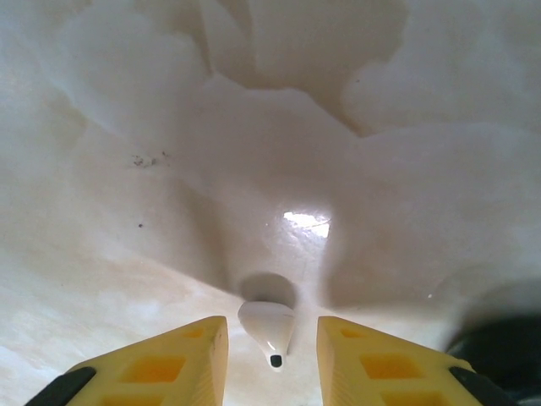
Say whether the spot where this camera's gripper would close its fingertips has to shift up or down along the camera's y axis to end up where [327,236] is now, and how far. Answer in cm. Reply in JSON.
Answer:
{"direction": "up", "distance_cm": 2.8}

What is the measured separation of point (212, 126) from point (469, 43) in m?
0.053

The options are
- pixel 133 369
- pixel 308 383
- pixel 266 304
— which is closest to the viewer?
pixel 133 369

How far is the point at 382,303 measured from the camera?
0.317ft

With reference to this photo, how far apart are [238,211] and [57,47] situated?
0.178ft

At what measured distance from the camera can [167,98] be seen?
0.073 m

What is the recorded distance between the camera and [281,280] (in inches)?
3.82

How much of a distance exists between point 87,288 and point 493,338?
122 millimetres

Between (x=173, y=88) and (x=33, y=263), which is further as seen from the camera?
(x=33, y=263)

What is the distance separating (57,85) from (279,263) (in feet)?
0.230

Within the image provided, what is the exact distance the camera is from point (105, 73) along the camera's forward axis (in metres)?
0.072

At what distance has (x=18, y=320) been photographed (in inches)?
4.93

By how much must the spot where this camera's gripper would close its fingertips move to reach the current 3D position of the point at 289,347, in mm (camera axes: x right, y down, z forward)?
(6, 12, 19)

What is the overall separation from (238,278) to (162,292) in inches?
1.06

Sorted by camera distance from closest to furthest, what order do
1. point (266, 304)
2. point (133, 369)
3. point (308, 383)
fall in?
1. point (133, 369)
2. point (266, 304)
3. point (308, 383)

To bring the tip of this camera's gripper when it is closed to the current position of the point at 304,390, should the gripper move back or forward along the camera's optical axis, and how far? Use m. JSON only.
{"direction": "forward", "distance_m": 0.031}

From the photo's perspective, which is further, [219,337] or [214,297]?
[214,297]

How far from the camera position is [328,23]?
62mm

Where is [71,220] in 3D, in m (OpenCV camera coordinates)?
(-0.058, 0.004, 0.096)

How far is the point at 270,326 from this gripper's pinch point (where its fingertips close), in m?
0.003

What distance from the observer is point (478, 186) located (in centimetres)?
7.5

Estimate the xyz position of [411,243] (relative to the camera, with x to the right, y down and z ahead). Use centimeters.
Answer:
(3.6, 0.9, 8.5)

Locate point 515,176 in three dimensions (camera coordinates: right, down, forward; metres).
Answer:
(0.054, -0.007, 0.072)

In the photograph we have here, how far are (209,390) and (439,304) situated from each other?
67 mm

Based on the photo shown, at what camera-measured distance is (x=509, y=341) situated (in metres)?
0.083

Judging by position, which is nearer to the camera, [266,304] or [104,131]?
[104,131]

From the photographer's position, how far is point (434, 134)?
0.070 m
